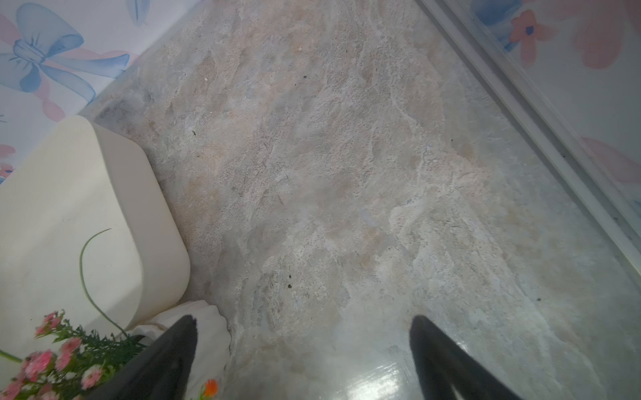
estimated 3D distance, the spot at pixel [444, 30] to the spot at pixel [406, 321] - 31.4 centimeters.
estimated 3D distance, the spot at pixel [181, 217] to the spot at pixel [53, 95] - 32.8 centimeters.
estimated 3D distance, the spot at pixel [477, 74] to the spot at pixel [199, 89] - 36.7 centimeters.
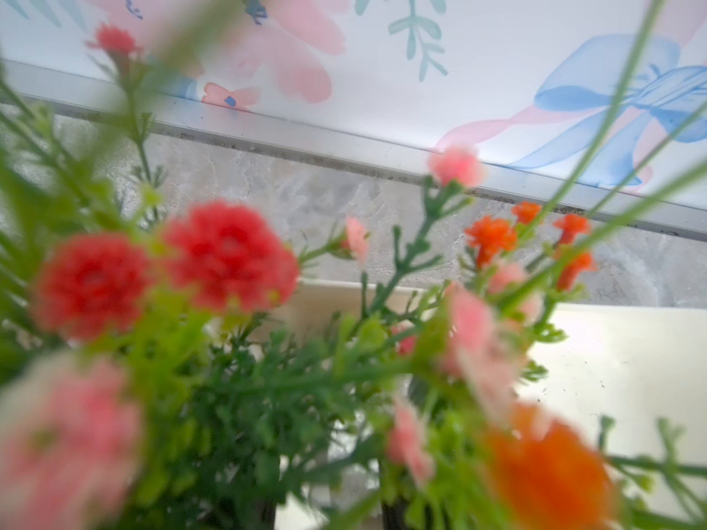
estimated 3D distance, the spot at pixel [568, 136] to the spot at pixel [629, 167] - 7.5 centimeters.
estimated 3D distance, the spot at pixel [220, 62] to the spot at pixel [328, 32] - 7.1 centimeters.
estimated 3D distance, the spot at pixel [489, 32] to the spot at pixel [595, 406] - 23.9 centimeters.
